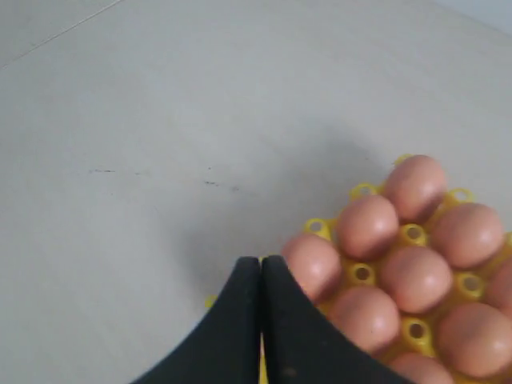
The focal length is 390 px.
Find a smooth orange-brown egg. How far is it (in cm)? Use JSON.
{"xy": [417, 278], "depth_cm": 24.4}
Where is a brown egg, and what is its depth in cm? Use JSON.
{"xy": [468, 235], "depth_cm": 25.7}
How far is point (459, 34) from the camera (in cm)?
45.5
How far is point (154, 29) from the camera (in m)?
0.537
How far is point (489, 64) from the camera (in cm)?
42.5
